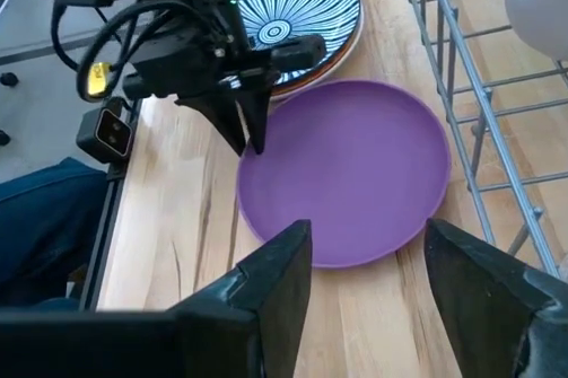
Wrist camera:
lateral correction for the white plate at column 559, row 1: right
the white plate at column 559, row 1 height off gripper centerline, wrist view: up by 79 mm
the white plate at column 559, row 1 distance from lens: 232 mm
